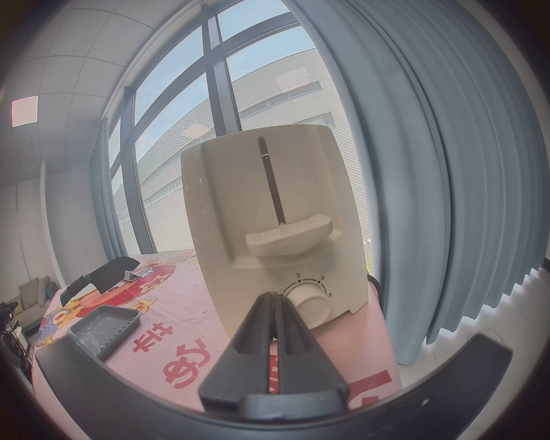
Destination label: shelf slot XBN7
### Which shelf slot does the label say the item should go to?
The label says it should go to shelf slot XBN7.

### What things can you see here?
I can see a pale toaster-like appliance, a dark tray, a pink patterned tablecloth, large windows, blue-grey curtains and a black gripper.

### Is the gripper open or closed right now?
It looks closed or nearly closed.

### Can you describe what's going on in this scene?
A pale toaster-like appliance stands on a table with a pink patterned cloth, right in front of a dark gripper. Behind it are tall windows looking out on a large building, with blue-grey curtains hanging to the right. A dark tray sits on the table to the left.

### Please determine how far apart the lever at (289, 234) and pixel (321, 288) are. Report lengths in m.
0.049m

### Is it more than 0.06m from the camera to the lever at (289, 234)?
Yes

### Which is nearer in depth, pixel (188, 335) or pixel (237, 235)?
Pixel (237, 235)

